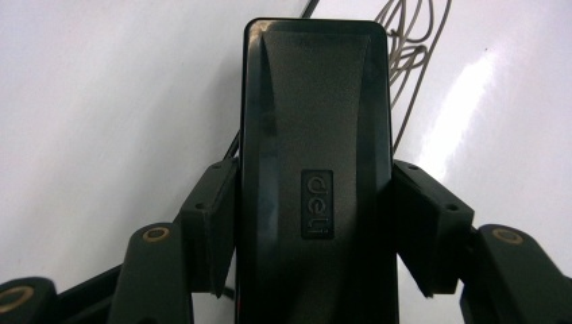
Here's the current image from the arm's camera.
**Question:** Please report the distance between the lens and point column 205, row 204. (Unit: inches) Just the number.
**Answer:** 2.7

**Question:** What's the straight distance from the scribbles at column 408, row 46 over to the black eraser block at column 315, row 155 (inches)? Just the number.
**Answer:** 3.3

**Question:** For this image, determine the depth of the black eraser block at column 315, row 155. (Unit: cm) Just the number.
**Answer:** 8.5

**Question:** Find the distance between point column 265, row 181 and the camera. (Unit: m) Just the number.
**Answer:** 0.084

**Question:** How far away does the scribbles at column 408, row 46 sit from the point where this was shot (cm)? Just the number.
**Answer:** 13.3

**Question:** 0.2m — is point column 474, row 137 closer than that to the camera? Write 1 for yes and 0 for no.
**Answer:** 1

